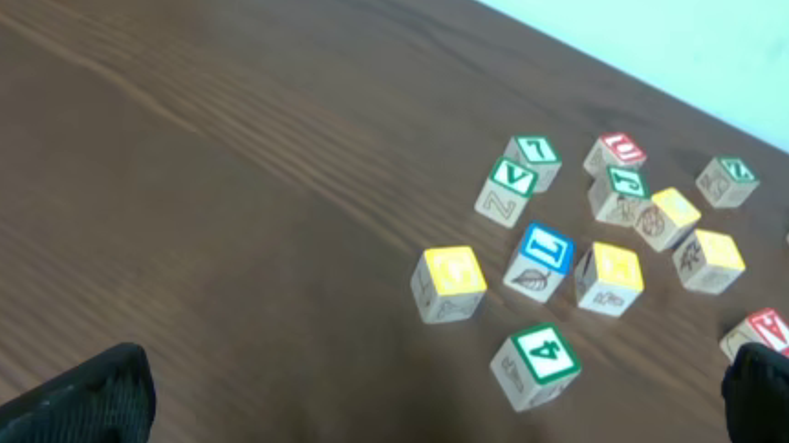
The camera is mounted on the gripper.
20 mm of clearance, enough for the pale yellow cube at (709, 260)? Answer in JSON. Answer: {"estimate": false}
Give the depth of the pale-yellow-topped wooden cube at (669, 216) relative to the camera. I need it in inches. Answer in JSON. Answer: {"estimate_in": 16.3}
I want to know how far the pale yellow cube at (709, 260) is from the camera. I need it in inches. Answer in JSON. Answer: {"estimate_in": 15.5}
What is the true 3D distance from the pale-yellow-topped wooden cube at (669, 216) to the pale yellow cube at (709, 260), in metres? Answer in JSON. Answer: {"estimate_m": 0.040}
